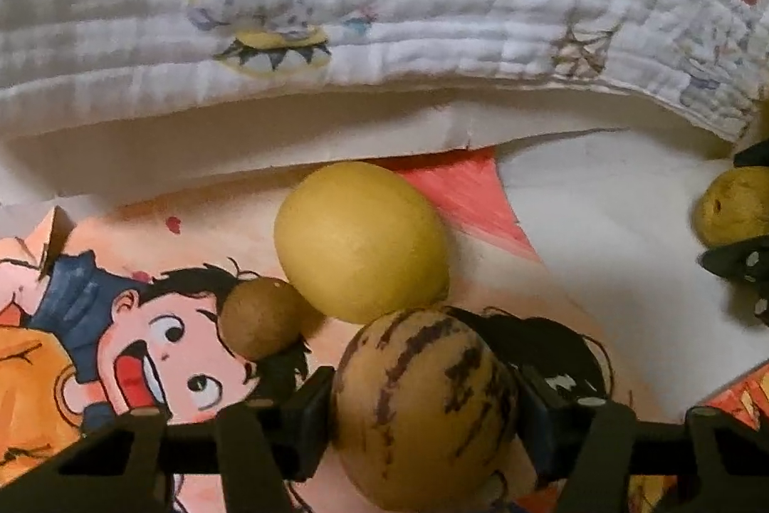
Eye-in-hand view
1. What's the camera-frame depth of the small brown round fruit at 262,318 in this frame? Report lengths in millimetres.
About 167 millimetres
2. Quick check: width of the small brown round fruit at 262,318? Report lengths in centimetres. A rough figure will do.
About 3 centimetres
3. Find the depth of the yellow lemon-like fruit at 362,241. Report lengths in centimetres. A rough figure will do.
About 16 centimetres
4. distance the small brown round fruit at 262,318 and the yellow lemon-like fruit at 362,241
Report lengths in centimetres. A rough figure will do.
About 4 centimetres
